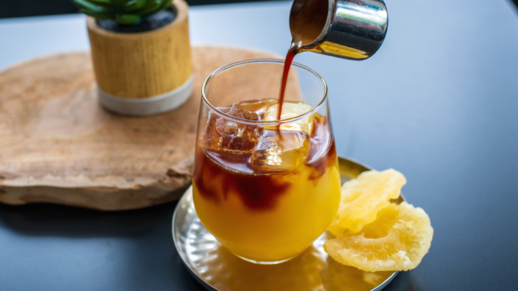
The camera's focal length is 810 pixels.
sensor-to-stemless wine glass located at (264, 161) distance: 18 inches
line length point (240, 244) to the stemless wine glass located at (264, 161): 2 inches
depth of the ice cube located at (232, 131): 19 inches
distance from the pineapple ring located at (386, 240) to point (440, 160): 6 inches
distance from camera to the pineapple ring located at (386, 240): 19 inches
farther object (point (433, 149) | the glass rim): point (433, 149)
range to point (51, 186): 22 inches
